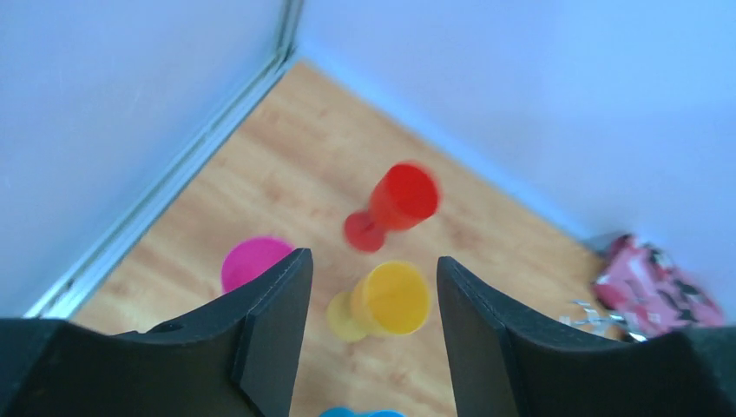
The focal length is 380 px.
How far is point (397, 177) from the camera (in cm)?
49.3
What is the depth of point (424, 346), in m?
0.586
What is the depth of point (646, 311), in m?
0.727
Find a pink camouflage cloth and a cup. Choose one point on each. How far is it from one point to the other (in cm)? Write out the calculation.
Pink camouflage cloth: pixel (642, 287), depth ≈ 73.8 cm
Cup: pixel (382, 310), depth ≈ 43.1 cm
Difference in the image plane ≈ 52.6 cm
Depth difference = 73.8 − 43.1 = 30.7 cm
Distance = √(difference in the image plane² + depth difference²) = √(52.6² + 30.7²) = 60.9 cm
